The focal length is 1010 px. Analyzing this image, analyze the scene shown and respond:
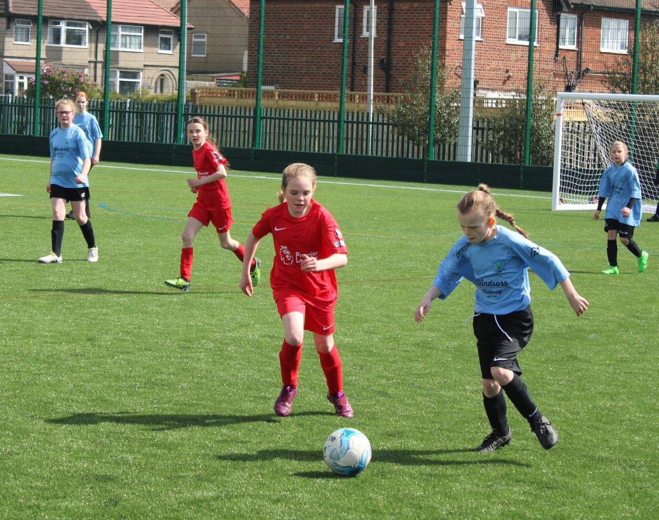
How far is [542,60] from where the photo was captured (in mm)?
32281

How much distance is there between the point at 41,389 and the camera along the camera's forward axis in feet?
20.1

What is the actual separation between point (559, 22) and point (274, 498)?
34.7 metres

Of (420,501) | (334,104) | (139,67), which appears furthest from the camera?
(139,67)

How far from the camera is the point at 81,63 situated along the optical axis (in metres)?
40.3

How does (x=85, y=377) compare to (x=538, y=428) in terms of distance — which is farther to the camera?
(x=85, y=377)

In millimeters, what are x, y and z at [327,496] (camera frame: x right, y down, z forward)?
(-11, 1061, 4516)

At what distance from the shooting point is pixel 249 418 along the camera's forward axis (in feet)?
18.7

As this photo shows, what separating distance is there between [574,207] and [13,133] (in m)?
19.2

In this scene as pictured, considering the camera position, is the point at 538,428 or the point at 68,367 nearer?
the point at 538,428

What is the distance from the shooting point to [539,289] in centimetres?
1059

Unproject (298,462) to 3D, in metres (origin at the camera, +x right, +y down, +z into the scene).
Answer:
(-0.15, 1.00, 4.97)

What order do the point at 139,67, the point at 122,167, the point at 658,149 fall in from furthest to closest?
the point at 139,67 → the point at 122,167 → the point at 658,149

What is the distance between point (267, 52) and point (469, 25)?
57.1 feet

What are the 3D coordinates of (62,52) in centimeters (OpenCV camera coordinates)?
(-1172, -910, 4409)

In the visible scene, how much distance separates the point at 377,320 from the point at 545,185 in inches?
674

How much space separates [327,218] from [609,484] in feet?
7.04

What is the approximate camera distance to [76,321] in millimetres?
8203

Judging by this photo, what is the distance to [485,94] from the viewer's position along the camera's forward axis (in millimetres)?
32188

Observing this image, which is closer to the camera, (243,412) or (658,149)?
(243,412)

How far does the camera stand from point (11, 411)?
18.5 ft

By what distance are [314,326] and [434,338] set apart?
2.37 metres

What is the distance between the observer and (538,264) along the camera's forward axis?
5.13m
